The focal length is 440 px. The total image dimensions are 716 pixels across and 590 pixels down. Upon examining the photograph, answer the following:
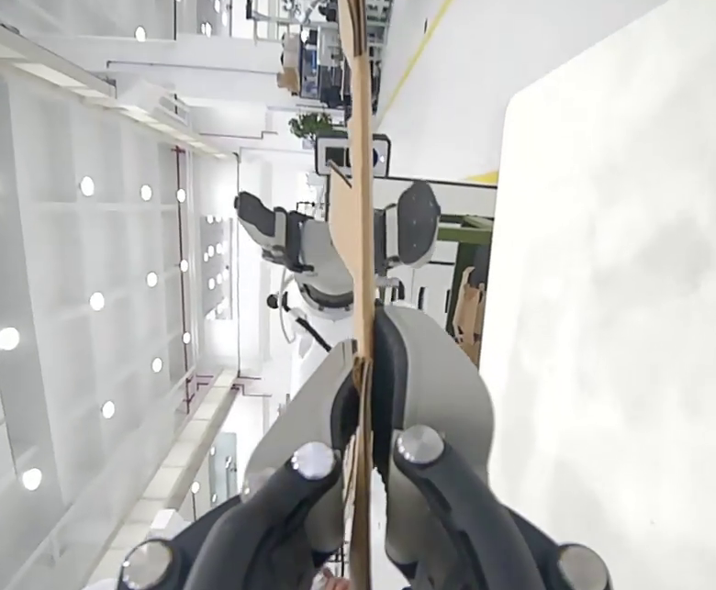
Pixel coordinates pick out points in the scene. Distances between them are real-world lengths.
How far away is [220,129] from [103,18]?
1.982m

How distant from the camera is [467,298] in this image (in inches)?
44.69

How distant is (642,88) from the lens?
36.7 centimetres

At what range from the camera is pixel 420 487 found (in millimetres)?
75

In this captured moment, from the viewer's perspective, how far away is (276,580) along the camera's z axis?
2.68 inches

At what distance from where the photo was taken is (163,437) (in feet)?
21.579

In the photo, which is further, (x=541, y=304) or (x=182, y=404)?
(x=182, y=404)

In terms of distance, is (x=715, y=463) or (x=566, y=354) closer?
(x=715, y=463)

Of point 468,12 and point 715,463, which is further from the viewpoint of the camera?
point 468,12

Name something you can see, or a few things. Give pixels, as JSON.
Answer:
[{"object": "carton", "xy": [360, 148]}]

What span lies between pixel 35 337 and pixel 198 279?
2766mm

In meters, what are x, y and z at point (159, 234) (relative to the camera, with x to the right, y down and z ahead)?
(-3.202, -0.953, 7.102)

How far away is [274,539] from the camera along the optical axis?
0.068m

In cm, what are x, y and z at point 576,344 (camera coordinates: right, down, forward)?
(23.0, 5.2, 44.7)

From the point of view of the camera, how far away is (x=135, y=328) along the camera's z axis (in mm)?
6464

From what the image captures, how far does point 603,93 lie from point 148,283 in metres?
7.274

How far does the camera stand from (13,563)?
13.747ft

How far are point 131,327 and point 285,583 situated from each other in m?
7.146
